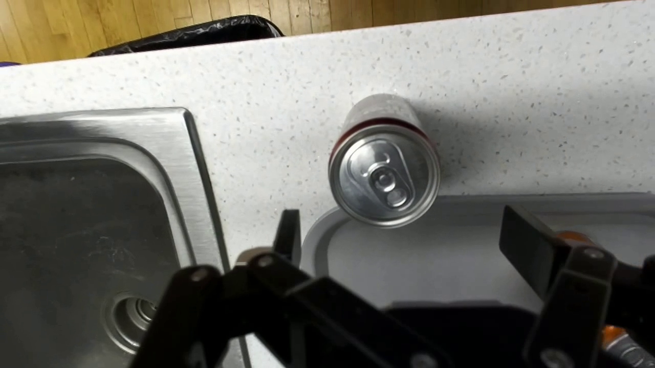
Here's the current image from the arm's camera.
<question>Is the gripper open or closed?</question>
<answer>Open</answer>
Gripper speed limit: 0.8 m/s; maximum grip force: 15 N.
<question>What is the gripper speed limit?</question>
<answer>0.8 m/s</answer>
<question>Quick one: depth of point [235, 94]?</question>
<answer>around 11.2 inches</answer>
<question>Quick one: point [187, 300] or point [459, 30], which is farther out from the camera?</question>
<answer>point [459, 30]</answer>
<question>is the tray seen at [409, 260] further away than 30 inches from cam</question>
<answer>no</answer>
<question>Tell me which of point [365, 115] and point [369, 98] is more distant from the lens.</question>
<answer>point [369, 98]</answer>
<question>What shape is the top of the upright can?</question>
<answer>Round</answer>
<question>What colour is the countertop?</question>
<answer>White with grey speckles</answer>
